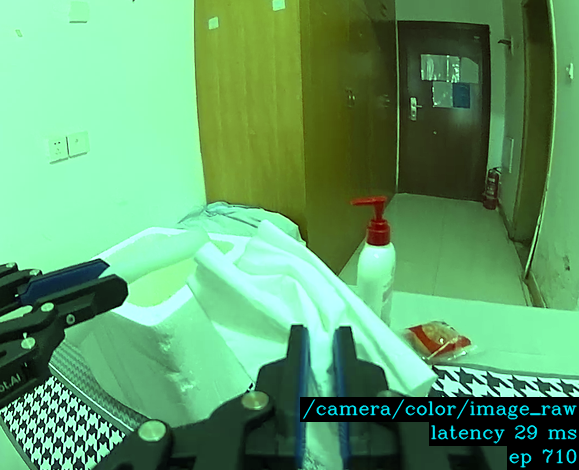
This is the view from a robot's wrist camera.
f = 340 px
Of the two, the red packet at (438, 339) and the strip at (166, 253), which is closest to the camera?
The strip.
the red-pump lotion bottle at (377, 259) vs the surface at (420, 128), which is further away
The surface at (420, 128).
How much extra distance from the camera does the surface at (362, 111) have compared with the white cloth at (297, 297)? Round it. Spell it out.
One hundred ninety-nine centimetres.
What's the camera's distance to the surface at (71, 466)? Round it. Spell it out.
Twenty-three centimetres.
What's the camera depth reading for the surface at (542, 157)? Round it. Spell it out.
One hundred ninety-three centimetres.
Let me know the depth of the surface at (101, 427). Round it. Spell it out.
Twenty-nine centimetres.
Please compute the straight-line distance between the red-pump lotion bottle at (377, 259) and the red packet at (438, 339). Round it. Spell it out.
Thirteen centimetres.
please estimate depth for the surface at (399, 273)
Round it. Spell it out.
Two hundred centimetres.
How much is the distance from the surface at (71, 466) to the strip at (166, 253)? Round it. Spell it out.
Twenty-nine centimetres.
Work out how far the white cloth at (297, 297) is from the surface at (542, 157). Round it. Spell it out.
Two hundred sixty-six centimetres.
